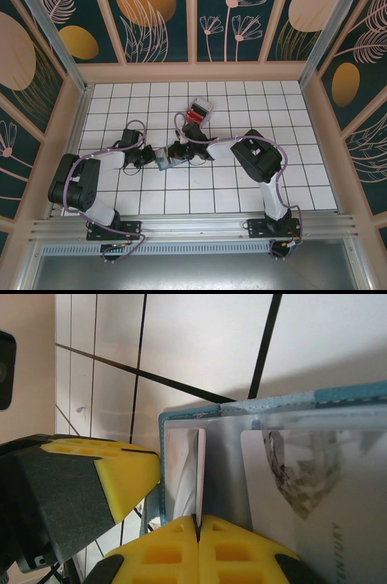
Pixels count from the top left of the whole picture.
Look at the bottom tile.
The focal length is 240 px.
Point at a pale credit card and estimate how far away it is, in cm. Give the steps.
Location: (200, 474)
Endpoints: (198, 526), (202, 429)
Span in pixels = √((202 − 198)² + (526 − 429)²) = 97 px
True span ≈ 3.3 cm
Depth = focal length × true span ÷ span in pixels = 240 × 3.3 ÷ 97 = 8.2 cm
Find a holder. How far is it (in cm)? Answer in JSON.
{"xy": [182, 412], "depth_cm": 12.7}
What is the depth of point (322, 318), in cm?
7.0
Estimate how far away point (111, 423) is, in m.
0.211
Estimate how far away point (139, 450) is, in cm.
14.5
